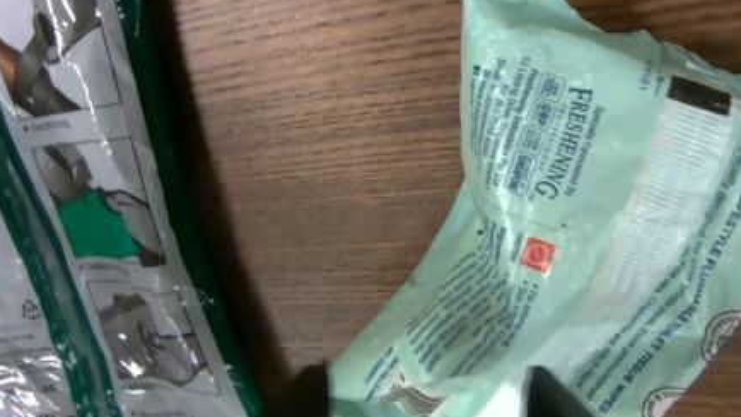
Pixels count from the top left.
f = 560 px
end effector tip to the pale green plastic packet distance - 5.5 cm
